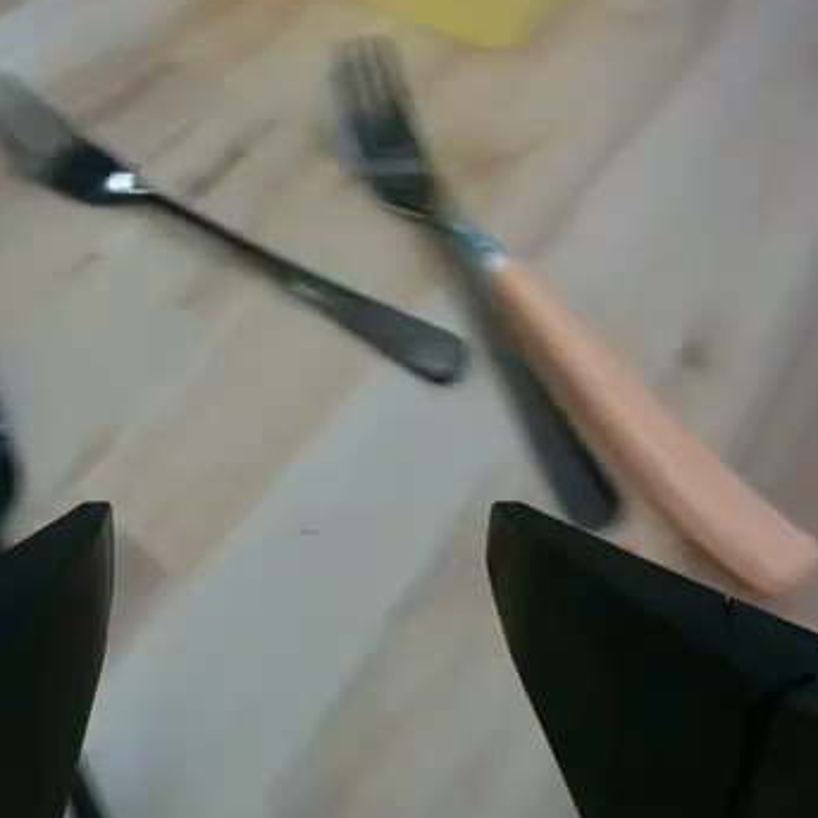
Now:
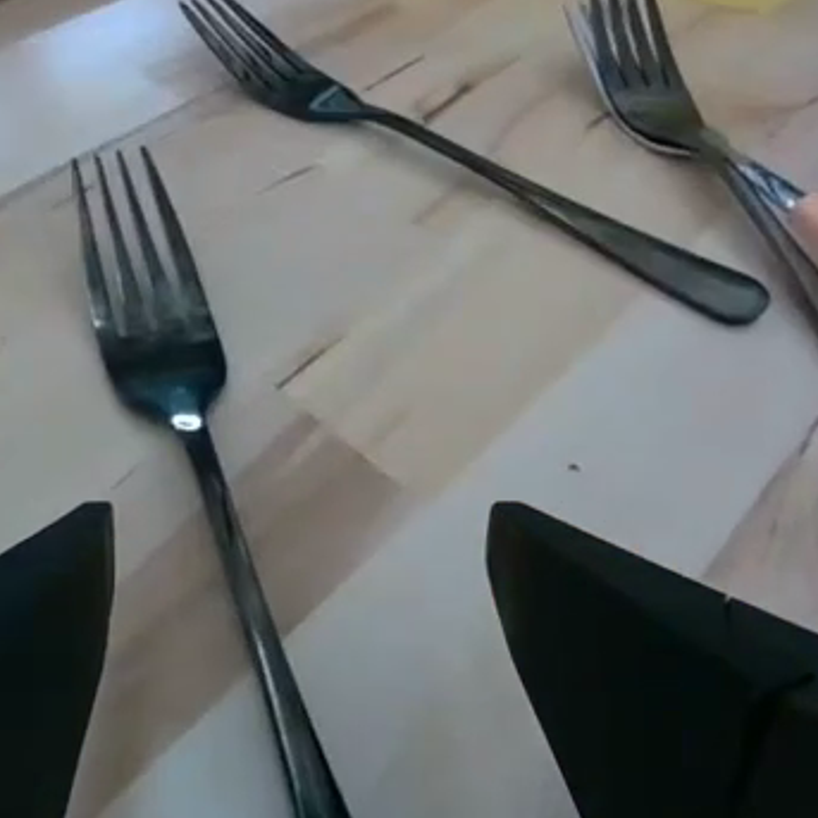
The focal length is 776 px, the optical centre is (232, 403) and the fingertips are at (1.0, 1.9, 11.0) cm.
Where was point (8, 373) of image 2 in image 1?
out of view
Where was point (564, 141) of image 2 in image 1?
[318, 205]
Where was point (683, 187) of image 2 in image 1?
[416, 246]
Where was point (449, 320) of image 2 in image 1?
[211, 405]
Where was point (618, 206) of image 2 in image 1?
[360, 269]
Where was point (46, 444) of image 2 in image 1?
out of view
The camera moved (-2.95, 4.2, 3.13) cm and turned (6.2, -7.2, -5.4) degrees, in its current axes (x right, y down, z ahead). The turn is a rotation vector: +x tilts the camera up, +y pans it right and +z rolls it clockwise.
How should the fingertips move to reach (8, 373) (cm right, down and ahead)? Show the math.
Same point in image 1: out of view, so can't triangulate
Depth ≈ 16.2 cm
Right of the camera = (x - centre x) * depth / focal length = (8 - 232) * 16.2 / 776 = -4.7 cm
Down from the camera = (y - centre y) * depth / focal length = (373 - 403) * 16.2 / 776 = -0.6 cm
From the fingertips = (right, down, depth) - fingertips = (-4.7, -0.6, 16.2) - (1.0, 1.9, 11.0) = (-5.7, -2.5, 5.2) cm
Would the fingertips close on that exact spot? no
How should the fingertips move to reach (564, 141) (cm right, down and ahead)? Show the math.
Same point in image 1: (318, 205)
Lens distortion: small
Corrected for the turn = (318, 205) rotated by (-6.2, 7.2, 5.4) degrees = (430, 302)
Parallax in y = 302 - 141 = 161 px
Pixels from centre = 302 - 403 = -101 px
Depth = (focal length * move down - pixels from centre * move ahead) / parallax = (776 * 4.2 - (-101) * 3.13) / 161 = (3259.2 - (-316.13)) / 161 = 3575.33 / 161 = 22.2 cm
Right of the camera = (x - centre x) * depth / focal length = (564 - 232) * 22.2 / 776 = 9.5 cm
Down from the camera = (y - centre y) * depth / focal length = (141 - 403) * 22.2 / 776 = -7.5 cm
From the fingertips = (right, down, depth) - fingertips = (9.5, -7.5, 22.2) - (1.0, 1.9, 11.0) = (8.5, -9.4, 11.2) cm
Would the fingertips close on that exact spot? no
